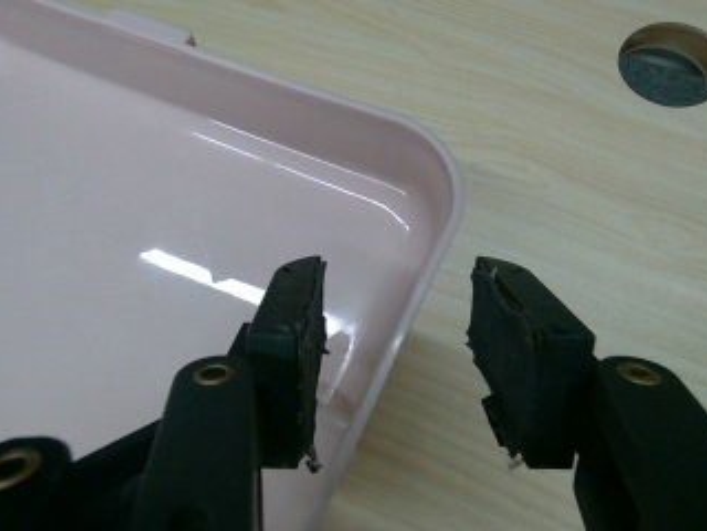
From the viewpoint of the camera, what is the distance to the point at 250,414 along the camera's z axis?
6.3 centimetres

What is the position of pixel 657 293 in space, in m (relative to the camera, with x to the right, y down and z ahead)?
(0.128, 0.012, 0.200)

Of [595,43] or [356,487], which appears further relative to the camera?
[595,43]

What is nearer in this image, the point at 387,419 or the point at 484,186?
the point at 387,419

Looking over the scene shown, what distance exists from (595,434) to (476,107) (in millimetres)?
197

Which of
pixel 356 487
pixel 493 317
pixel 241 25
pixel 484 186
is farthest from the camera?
pixel 241 25

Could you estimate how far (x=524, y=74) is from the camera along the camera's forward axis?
0.784 ft

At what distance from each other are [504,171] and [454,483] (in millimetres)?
139

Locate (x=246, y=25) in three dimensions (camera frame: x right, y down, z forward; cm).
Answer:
(-6.0, -13.5, 27.0)

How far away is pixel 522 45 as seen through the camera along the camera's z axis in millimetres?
244

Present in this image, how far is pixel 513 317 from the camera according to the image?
0.272 ft

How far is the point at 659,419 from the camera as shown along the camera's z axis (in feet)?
0.199

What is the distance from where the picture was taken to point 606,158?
221 millimetres

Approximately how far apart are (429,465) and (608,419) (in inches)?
5.54

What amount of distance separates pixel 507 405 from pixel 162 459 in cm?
5.8

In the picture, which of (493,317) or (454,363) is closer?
(493,317)

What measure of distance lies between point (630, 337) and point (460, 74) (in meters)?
0.148

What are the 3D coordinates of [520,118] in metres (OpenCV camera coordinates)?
(0.081, -0.071, 0.232)

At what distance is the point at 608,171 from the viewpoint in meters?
0.219

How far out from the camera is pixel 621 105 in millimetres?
228

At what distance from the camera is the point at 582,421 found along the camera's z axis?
0.075m

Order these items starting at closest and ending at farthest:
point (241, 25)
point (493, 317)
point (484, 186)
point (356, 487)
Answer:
point (493, 317), point (356, 487), point (484, 186), point (241, 25)
